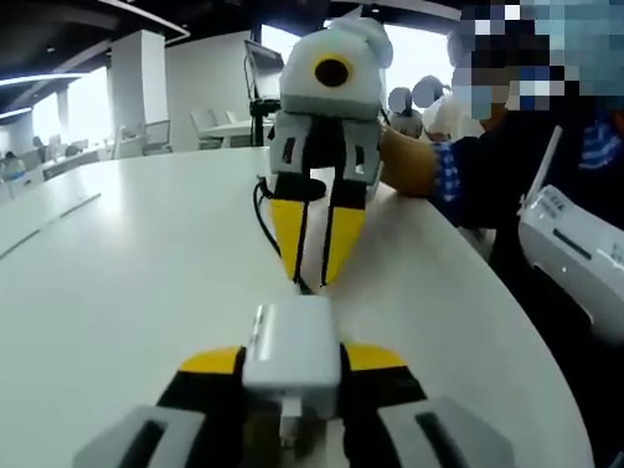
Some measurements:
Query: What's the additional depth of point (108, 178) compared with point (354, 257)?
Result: ~31.5 centimeters
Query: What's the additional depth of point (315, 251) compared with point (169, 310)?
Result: ~7.3 centimeters
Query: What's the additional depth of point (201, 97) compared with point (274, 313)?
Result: ~416.3 centimeters
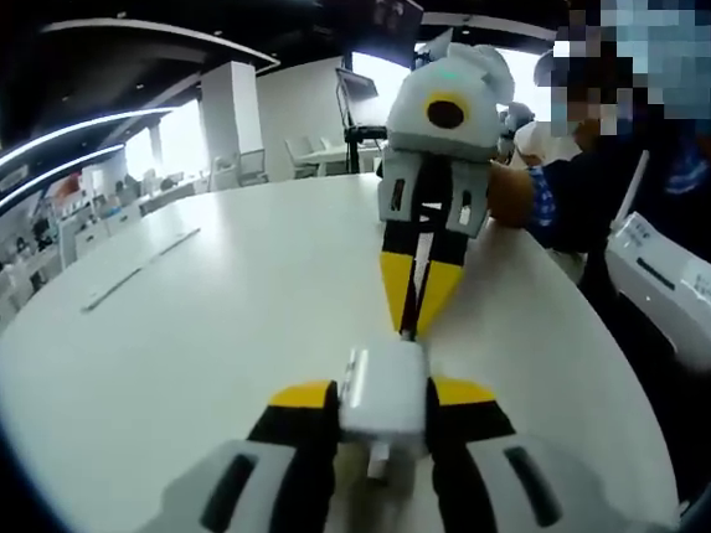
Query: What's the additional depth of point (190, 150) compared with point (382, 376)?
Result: ~433.8 centimeters
